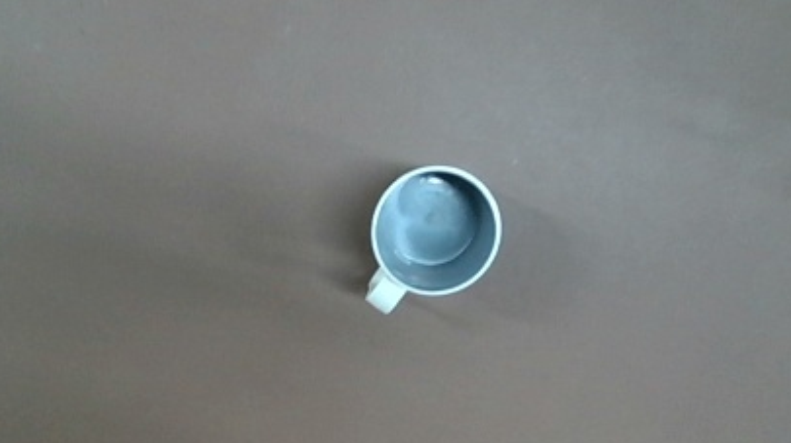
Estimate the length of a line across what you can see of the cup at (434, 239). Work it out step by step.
Physical span ≈ 9.7 cm
Endpoints: (434, 166), (434, 295)
Apparent span = 295 - 166 = 129 px
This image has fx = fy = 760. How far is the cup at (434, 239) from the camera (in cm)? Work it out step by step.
Depth = focal length × physical span / apparent span = 760 × 9.7 / 129 = 57.1 cm
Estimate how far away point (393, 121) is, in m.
0.56
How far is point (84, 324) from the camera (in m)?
0.59
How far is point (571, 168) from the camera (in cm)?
56.7
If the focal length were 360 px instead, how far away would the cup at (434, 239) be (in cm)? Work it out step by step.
Depth = focal length × physical span / apparent span = 360 × 9.7 / 129 = 27.1 cm
